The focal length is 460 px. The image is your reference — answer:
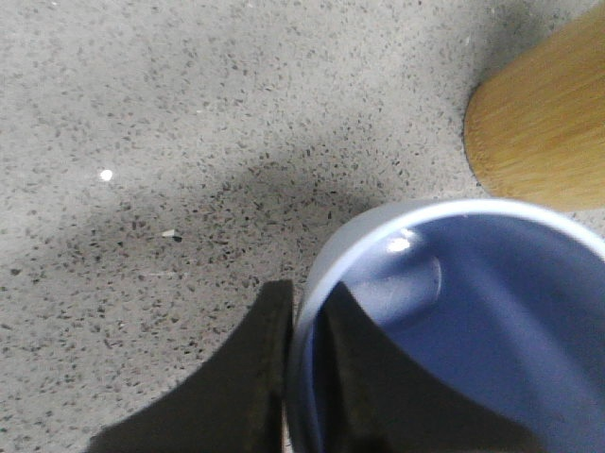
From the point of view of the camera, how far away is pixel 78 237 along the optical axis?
0.634ft

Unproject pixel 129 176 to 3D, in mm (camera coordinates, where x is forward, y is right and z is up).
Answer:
(200, -75, 13)

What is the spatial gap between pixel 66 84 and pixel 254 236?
0.103m

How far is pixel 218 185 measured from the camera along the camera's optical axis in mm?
208

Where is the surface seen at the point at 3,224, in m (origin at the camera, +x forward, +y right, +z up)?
(0.188, -0.120, -0.007)

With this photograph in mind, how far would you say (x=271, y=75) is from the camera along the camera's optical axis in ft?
0.722

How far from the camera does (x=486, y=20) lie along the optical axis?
0.250 metres

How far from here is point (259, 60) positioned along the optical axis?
0.220 m

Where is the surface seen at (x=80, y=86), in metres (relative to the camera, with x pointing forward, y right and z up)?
(0.201, -0.096, 0.051)

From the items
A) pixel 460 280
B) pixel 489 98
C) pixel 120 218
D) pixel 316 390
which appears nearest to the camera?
pixel 316 390

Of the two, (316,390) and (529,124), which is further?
(529,124)

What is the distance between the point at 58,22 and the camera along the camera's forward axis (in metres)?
0.202

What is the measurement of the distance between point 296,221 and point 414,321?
0.220 ft

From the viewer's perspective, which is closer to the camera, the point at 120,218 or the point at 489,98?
the point at 120,218

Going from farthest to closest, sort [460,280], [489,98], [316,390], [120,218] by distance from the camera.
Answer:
[489,98], [120,218], [460,280], [316,390]

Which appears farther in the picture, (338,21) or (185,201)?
(338,21)

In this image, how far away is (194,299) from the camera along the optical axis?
200 millimetres

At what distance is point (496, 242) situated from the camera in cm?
14.2

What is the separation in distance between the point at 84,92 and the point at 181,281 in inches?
3.59

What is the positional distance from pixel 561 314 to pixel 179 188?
0.497ft

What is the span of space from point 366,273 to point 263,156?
0.071m

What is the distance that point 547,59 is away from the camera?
0.602 ft
